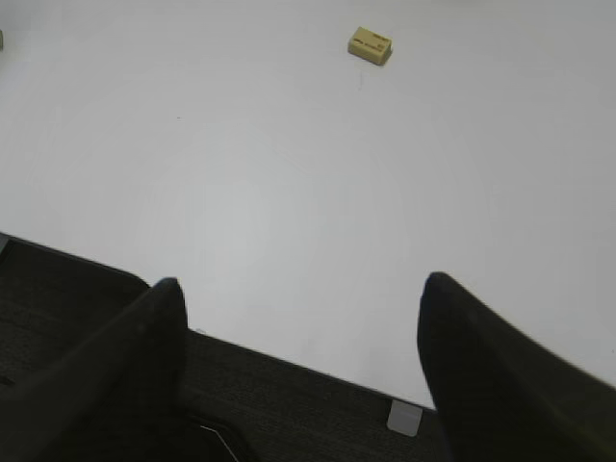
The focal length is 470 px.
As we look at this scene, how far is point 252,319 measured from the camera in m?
0.311

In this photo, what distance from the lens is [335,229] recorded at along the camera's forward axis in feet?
1.108

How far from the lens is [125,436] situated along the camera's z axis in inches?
3.29

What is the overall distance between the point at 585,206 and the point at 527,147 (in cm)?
6.0

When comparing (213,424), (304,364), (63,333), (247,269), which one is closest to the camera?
(304,364)

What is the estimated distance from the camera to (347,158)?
1.189 feet

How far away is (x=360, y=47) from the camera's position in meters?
0.396

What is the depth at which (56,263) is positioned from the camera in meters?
1.033

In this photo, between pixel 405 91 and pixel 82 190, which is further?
pixel 405 91

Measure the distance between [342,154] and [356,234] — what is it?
0.067 metres

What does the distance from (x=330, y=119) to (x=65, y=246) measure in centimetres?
21.6

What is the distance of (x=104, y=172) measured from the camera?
356mm

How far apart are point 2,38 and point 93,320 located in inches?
27.96

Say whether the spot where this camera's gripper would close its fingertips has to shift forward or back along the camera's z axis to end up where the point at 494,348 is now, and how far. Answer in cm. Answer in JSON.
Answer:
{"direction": "back", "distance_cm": 3.7}

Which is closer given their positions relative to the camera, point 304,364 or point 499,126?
point 304,364

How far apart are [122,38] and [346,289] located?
29.0 centimetres

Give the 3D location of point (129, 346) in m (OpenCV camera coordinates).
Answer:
(-0.033, 0.024, 0.086)

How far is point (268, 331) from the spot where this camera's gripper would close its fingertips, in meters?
0.196

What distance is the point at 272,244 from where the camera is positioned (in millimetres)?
333

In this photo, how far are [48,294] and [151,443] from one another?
3.462 feet

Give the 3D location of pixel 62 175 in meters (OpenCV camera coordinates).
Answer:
(-0.185, -0.028, 0.356)

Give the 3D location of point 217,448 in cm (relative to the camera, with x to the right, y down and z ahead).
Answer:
(-16.2, 40.9, 82.8)

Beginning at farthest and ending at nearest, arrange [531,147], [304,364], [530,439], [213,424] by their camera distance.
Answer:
[213,424]
[531,147]
[304,364]
[530,439]

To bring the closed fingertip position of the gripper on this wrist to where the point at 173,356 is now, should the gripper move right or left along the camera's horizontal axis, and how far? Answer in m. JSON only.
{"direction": "left", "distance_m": 0.030}

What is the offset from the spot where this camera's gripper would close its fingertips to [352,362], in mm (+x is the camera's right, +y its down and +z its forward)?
(28, 69, 179)

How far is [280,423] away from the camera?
3.039ft

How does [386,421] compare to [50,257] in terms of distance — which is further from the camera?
[50,257]
